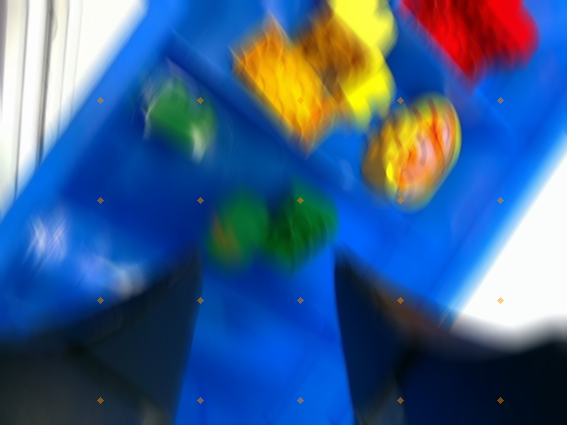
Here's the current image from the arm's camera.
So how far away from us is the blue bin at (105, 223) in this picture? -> 0.163 m
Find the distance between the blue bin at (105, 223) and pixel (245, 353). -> 0.139 m
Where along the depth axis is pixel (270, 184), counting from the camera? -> 0.230 m
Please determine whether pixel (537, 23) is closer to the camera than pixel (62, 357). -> No
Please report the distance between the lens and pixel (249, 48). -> 0.197 m
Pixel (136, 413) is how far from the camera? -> 0.091 m
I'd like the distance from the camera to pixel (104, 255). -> 0.211 m
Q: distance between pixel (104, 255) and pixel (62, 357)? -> 0.165 m
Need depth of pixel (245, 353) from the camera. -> 0.251 m
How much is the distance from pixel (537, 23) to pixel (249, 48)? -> 0.188 m
